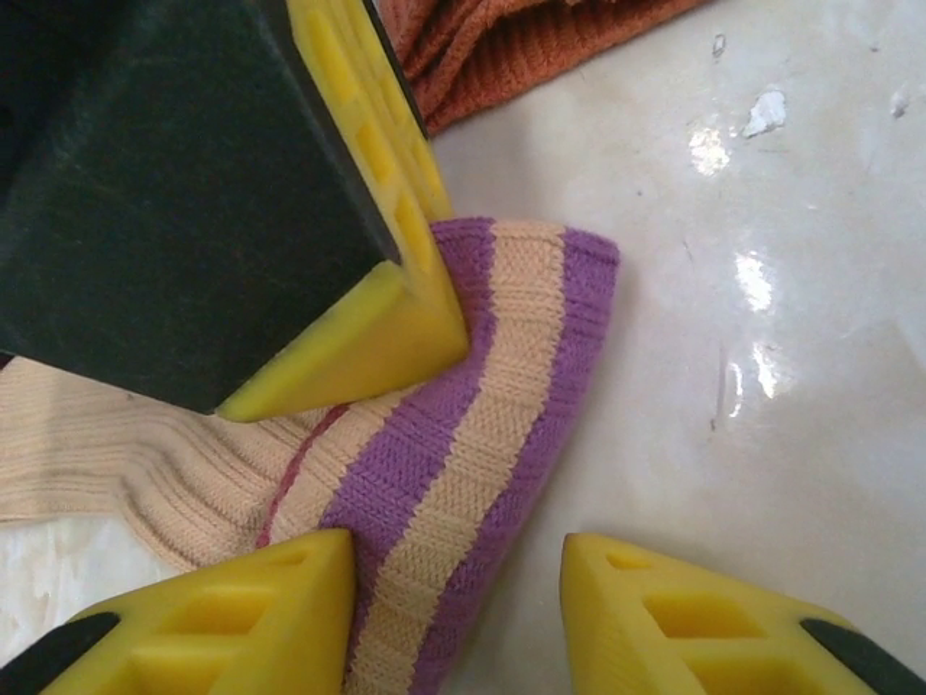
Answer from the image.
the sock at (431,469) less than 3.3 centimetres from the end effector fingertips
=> yes
